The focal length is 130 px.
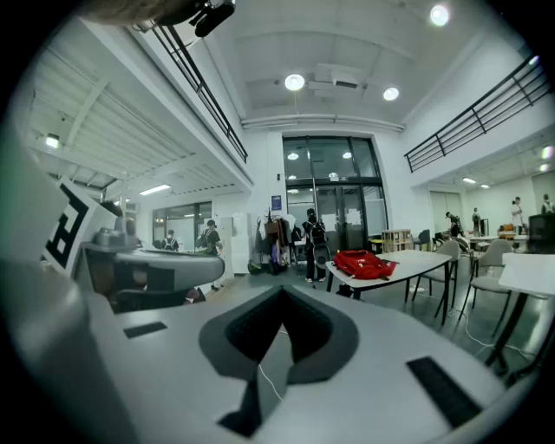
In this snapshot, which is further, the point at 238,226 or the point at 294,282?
the point at 238,226

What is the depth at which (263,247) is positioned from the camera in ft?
10.713

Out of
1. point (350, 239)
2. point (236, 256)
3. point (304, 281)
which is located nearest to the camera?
point (304, 281)

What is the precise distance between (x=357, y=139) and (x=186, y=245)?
760.8 cm

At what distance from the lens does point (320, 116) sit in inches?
140.39

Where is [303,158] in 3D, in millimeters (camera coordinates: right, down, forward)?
(703, -2184, 4282)

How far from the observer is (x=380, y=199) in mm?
4025

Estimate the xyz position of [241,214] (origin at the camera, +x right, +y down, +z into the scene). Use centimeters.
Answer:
(-114.7, -16.9, 352.0)

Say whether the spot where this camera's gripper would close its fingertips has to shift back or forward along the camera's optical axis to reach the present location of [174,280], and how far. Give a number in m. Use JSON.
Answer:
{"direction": "back", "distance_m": 0.023}

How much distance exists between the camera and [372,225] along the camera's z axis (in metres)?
3.942

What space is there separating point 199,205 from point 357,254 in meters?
4.926

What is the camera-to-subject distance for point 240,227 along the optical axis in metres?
3.472

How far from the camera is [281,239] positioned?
3.359m

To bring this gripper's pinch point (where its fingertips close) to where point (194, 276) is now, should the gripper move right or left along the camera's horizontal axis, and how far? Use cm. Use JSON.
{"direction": "left", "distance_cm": 7.2}

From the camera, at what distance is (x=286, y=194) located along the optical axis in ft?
12.912

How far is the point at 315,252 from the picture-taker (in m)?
2.518

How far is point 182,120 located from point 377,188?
552.2 cm

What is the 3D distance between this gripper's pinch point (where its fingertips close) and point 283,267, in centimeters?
344.6

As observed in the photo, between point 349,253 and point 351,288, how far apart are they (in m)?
0.343

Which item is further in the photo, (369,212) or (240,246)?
(369,212)

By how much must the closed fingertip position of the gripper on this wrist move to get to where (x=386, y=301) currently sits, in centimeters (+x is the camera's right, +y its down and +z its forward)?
(151.3, 112.4, 132.0)

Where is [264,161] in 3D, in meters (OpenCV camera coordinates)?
(-0.608, -1.905, 3.979)

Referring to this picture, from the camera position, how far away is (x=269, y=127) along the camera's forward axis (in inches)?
152.86

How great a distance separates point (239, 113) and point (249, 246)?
4.252 meters

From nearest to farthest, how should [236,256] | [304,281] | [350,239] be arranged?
[304,281] < [236,256] < [350,239]

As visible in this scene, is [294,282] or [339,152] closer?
[294,282]

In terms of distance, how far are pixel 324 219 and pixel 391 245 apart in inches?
80.32
